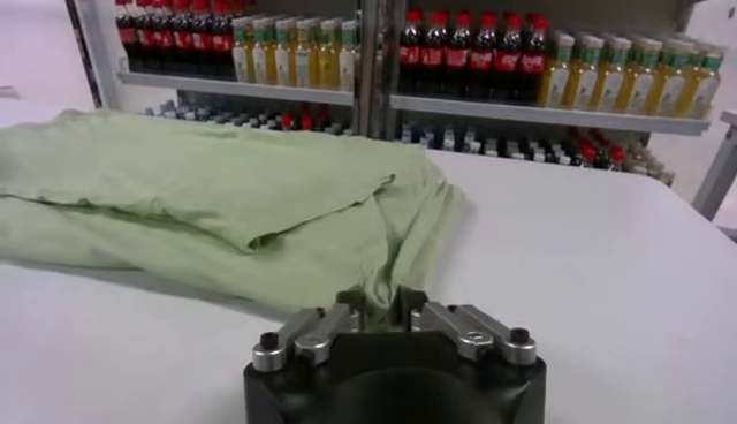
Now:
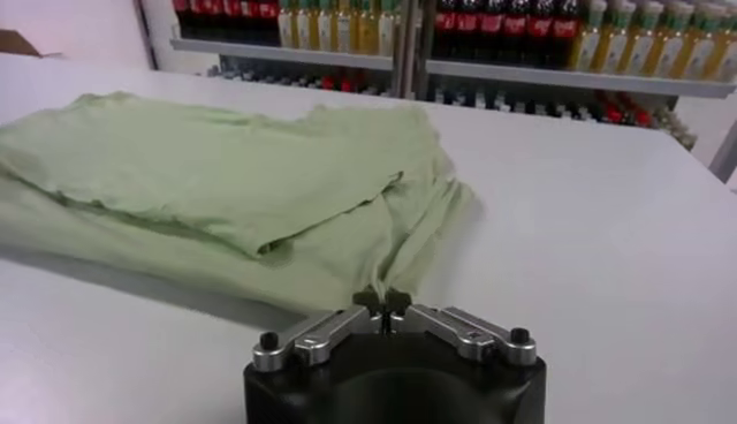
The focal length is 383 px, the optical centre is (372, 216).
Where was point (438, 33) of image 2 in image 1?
[403, 68]
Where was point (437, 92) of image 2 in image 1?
[404, 128]
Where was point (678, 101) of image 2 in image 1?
[651, 138]
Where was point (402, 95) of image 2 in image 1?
[367, 131]
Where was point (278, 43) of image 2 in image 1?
[233, 77]
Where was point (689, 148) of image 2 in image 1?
[669, 185]
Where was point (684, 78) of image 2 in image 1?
[657, 115]
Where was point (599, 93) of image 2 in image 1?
[571, 130]
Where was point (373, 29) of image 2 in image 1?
[334, 63]
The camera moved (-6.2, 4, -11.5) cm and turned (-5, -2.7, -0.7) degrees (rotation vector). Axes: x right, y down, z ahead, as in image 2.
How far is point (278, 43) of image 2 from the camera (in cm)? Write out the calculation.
Same point in image 1: (233, 77)
Lens distortion: small
Corrected for the turn = (233, 77) rotated by (5, 2.7, 0.7) degrees = (250, 39)
Disparity in x = 250 - 278 = -28 px
Pixels from centre = 250 - 372 = -122 px
Depth = (focal length * move right - pixels from centre * move ahead) / disparity = (383 * (-6.2) - (-122) * (-11.5)) / (-28) = (-2374.6 - 1403) / (-28) = -3777.6 / (-28) = 134.9 cm
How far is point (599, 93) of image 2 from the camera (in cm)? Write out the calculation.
Same point in image 1: (571, 130)
Lens distortion: small
Corrected for the turn = (571, 130) rotated by (5, 2.7, 0.7) degrees = (601, 94)
Disparity in x = 601 - 599 = 2 px, too small to triangulate
Estimated depth: about 133.0 cm
